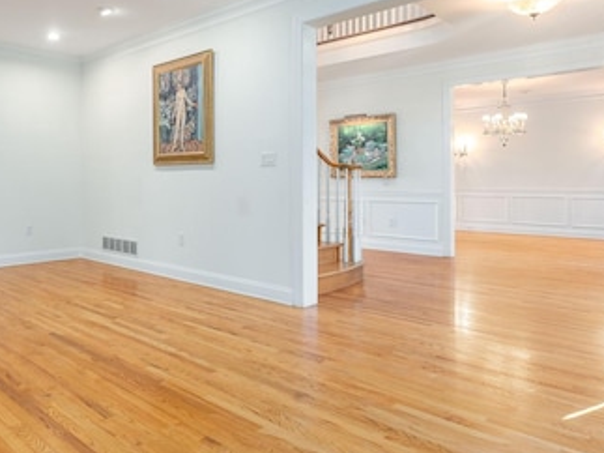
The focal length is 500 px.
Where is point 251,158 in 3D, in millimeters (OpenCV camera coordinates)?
(-487, -633, 4506)

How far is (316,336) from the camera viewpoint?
11.5 feet

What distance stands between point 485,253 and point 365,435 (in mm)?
6107

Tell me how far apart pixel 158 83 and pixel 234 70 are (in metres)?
1.10

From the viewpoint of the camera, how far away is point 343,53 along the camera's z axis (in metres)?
7.07

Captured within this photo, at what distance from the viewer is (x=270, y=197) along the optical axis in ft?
14.4

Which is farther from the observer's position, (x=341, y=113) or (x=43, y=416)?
(x=341, y=113)

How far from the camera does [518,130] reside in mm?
9691

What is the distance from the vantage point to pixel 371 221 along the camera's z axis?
8.19 metres

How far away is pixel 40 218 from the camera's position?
577cm

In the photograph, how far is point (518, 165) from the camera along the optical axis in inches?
418

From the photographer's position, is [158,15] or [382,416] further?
[158,15]

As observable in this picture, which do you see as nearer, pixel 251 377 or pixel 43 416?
pixel 43 416

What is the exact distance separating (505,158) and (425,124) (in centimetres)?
388

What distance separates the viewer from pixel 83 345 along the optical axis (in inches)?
118

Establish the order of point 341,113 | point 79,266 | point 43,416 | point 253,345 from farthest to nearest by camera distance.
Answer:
point 341,113, point 79,266, point 253,345, point 43,416

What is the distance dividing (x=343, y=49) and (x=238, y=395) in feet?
18.8

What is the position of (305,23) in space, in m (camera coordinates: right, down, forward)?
(0.01, -1.68, 4.05)

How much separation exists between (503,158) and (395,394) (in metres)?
9.06

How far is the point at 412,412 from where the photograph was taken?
2455mm

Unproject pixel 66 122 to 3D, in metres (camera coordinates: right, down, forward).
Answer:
(-3.09, -1.35, 5.94)

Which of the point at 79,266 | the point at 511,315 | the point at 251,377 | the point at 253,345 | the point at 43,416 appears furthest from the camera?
the point at 79,266

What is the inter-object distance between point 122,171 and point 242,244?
207cm
